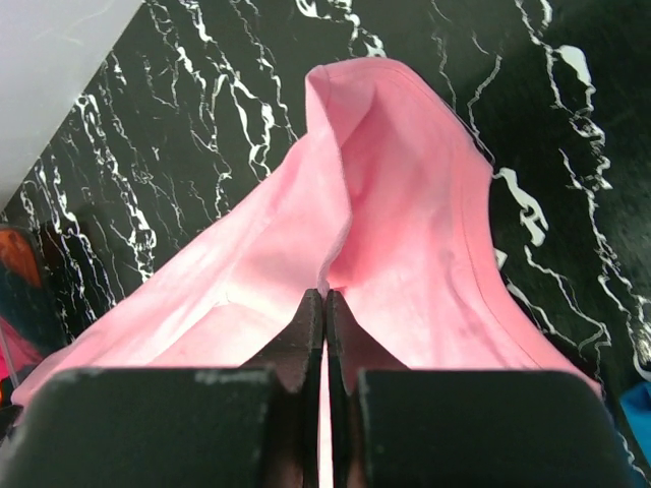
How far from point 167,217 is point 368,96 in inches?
10.65

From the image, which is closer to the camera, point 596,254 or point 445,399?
point 445,399

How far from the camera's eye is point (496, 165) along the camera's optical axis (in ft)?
0.830

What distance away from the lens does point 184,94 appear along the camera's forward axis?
0.391m

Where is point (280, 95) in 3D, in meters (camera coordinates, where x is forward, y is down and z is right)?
(0.331, -0.128, -0.041)

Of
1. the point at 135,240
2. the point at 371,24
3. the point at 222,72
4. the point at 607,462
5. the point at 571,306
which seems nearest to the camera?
the point at 607,462

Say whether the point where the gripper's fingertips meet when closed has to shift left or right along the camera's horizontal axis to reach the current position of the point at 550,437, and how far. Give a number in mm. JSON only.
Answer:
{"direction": "right", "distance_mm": 19}

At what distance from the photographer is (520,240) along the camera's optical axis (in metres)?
0.253

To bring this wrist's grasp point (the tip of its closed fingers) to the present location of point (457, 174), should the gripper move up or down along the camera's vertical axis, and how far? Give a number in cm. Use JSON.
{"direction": "up", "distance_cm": 6.8}

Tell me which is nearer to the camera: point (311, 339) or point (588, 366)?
point (311, 339)

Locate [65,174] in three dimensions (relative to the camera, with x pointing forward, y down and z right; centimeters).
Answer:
(53.8, -10.1, -36.0)

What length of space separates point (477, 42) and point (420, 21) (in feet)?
0.137

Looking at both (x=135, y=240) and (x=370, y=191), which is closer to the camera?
(x=370, y=191)

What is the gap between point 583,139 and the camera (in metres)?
0.227

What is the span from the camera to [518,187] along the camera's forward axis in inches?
9.79

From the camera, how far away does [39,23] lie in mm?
374

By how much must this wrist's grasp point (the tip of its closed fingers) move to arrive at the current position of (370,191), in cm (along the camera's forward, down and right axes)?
(13.7, -6.0, 3.1)

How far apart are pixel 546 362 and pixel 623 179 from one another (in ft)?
0.385

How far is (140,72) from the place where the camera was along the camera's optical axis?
42.1 centimetres

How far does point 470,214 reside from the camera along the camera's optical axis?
262 millimetres

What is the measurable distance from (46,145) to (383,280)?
0.534 metres

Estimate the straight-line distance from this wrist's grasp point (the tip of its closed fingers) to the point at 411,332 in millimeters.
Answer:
158

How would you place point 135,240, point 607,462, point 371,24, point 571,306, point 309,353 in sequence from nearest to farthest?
1. point 607,462
2. point 309,353
3. point 571,306
4. point 371,24
5. point 135,240

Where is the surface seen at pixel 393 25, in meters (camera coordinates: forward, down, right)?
(0.273, -0.154, 0.044)

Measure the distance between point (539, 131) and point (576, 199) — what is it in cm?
4.6

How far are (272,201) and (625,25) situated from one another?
256 millimetres

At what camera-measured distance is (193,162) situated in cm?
40.0
